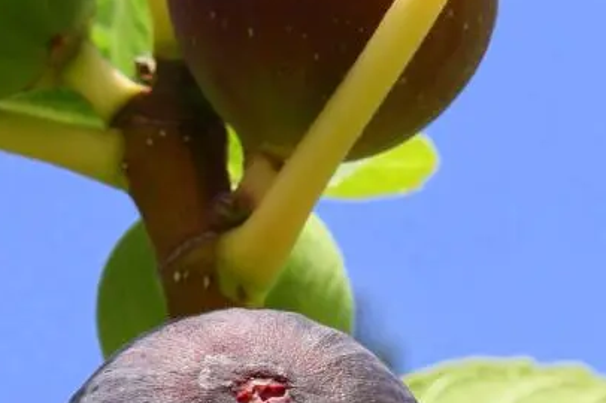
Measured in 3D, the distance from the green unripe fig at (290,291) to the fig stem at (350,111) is 6.0 cm.
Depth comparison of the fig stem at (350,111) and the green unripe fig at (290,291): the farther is the green unripe fig.
